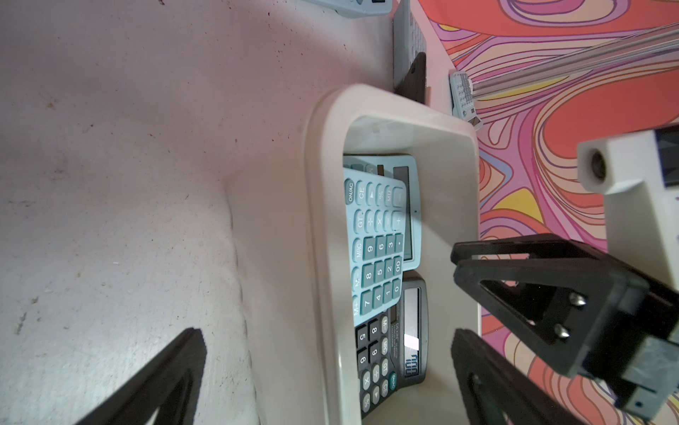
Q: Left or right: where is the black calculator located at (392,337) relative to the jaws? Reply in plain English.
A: Measured against the claw, the black calculator located at (392,337) lies right.
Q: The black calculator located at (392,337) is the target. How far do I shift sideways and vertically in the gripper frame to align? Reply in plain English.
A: The in-plane displacement from the gripper axis to the black calculator located at (392,337) amounts to 0.057 meters to the right and 0.149 meters down.
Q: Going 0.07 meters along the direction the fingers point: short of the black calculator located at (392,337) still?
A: yes
